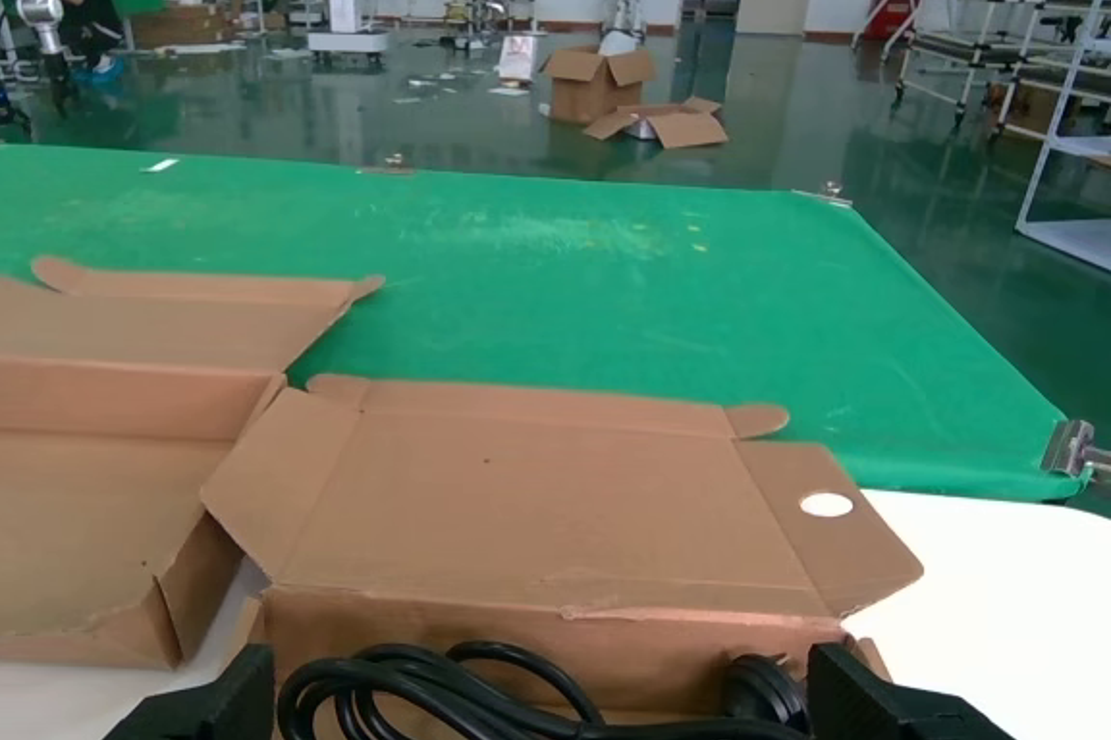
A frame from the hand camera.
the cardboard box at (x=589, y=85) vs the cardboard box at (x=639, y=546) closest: the cardboard box at (x=639, y=546)
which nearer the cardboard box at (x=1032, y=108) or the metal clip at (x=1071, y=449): the metal clip
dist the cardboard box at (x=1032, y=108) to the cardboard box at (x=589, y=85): 214.9 cm
